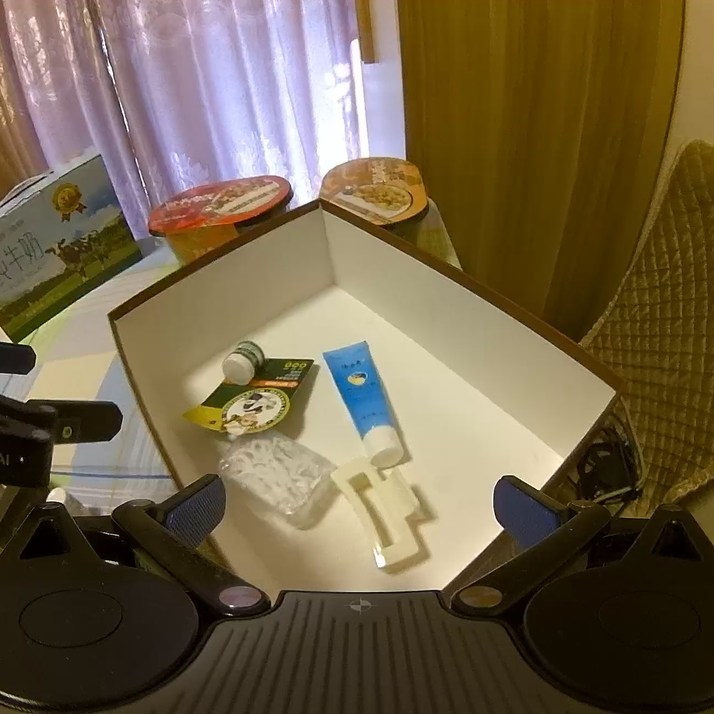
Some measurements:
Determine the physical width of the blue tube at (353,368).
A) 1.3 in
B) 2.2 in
A
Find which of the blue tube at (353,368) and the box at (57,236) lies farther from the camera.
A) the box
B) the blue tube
A
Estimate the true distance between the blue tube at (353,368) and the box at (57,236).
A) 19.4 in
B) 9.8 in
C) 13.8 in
A
